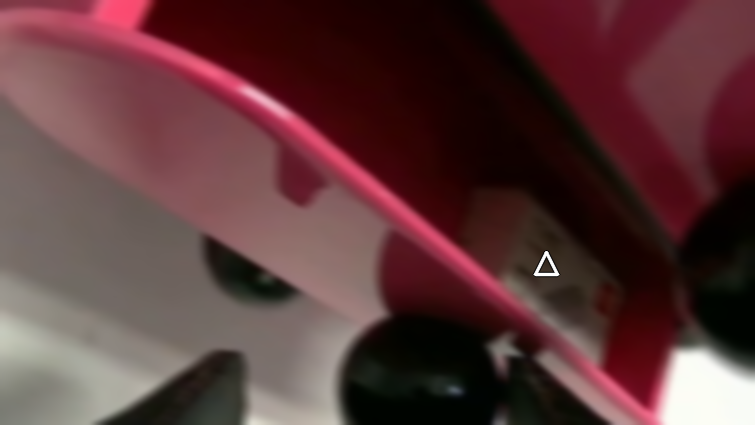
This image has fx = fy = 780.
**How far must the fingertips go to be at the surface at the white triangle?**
approximately 5.6 centimeters

